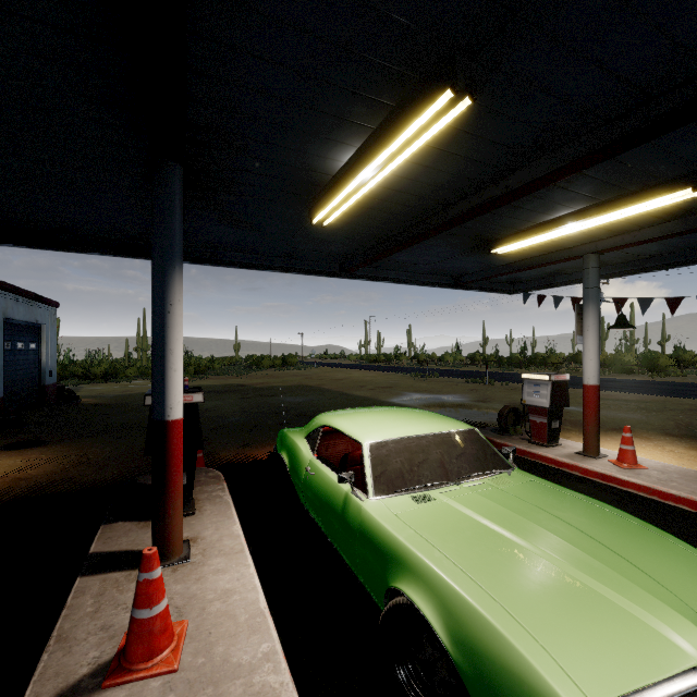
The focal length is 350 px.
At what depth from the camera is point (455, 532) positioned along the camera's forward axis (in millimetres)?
2441

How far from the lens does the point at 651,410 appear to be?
11680mm

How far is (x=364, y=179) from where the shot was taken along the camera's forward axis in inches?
155

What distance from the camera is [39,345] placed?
13508 millimetres

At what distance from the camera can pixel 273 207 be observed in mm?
5020

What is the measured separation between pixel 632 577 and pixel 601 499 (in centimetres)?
402

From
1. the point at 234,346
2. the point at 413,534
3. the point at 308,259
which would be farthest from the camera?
the point at 234,346

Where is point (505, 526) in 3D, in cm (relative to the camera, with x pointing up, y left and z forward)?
(-127, -112, 248)

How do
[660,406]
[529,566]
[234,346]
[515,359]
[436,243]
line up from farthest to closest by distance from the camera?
[234,346] → [515,359] → [660,406] → [436,243] → [529,566]

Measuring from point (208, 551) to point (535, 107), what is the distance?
202 inches

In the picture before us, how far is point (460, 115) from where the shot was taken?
304cm

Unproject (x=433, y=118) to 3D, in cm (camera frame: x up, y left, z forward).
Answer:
(191, -71, 289)

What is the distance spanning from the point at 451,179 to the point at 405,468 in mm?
3361

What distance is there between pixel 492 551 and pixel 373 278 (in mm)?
7213

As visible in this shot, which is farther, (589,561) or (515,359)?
(515,359)

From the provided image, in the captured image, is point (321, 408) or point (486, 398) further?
point (486, 398)

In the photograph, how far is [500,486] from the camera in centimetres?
323

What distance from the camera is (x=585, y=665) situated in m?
1.55

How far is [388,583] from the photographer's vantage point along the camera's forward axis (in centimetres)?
237

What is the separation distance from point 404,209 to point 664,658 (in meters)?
4.96

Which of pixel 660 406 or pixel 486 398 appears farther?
pixel 486 398

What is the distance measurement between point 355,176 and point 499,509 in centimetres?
355

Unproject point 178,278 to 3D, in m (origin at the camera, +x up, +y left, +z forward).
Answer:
(0.69, 1.67, 3.42)
